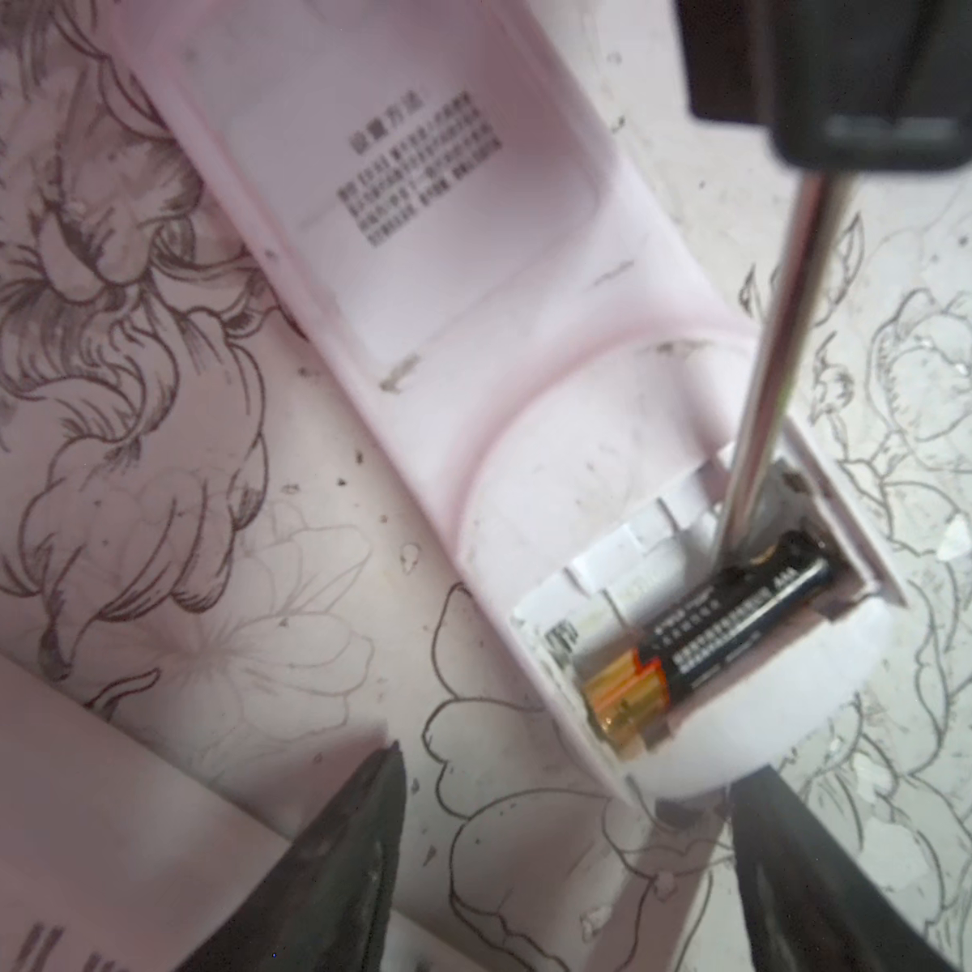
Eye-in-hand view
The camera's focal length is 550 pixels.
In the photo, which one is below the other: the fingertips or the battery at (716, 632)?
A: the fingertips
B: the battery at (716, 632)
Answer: A: the fingertips
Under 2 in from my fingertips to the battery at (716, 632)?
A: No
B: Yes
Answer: B: Yes
